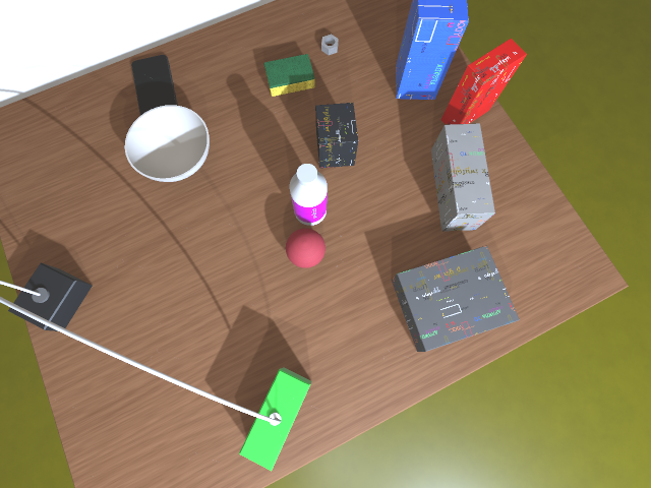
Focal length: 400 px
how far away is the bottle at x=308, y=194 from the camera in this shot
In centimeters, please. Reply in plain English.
Its depth is about 60.4 centimetres.

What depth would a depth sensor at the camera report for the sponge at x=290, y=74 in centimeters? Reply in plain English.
Roughly 76.7 centimetres from the viewpoint.

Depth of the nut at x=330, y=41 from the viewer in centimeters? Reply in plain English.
I'd say 81.7 centimetres.

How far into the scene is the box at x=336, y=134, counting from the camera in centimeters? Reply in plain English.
I'd estimate 66.8 centimetres.

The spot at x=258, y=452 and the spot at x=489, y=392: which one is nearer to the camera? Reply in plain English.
The spot at x=258, y=452 is in front.

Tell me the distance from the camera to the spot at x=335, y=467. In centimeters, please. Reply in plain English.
Maybe 122.2 centimetres.

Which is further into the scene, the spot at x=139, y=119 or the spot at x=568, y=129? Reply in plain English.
The spot at x=568, y=129 is further.

